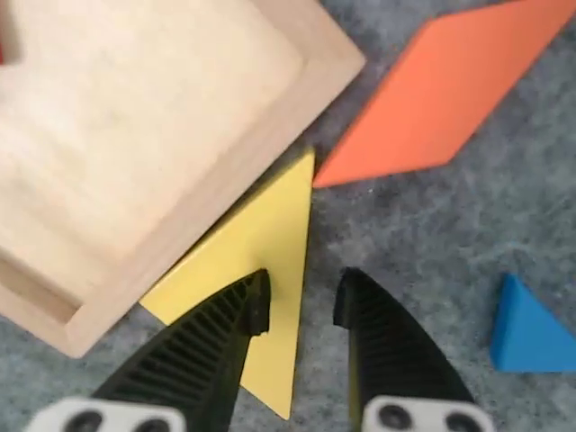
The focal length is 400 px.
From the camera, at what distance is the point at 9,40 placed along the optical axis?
94 millimetres

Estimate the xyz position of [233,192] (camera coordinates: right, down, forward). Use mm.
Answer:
(-16, -6, 104)

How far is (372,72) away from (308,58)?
0.018 meters

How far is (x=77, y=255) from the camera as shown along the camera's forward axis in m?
0.118

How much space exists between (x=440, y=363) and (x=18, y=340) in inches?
5.16

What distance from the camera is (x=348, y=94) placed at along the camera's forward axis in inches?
4.05

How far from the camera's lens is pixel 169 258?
0.114 m

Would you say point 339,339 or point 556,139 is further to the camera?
point 339,339

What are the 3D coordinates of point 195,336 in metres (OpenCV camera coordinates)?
(-0.024, 0.028, 0.095)

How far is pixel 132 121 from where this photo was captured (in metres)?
0.103

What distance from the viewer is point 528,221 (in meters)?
0.118

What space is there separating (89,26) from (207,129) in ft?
0.113

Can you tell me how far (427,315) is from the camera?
0.430 ft

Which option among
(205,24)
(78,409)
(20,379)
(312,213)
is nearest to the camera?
(78,409)

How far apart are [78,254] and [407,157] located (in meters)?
0.095

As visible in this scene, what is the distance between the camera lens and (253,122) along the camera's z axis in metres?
0.101

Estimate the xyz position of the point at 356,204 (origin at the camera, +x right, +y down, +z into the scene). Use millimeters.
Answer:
(17, -3, 115)

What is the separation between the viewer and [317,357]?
13.8cm

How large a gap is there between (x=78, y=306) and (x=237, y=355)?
5.7cm

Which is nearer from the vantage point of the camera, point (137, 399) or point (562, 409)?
point (137, 399)

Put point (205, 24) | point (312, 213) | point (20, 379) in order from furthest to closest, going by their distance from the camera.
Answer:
point (20, 379), point (312, 213), point (205, 24)

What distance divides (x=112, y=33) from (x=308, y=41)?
1.79 inches

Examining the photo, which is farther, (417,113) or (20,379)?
(20,379)
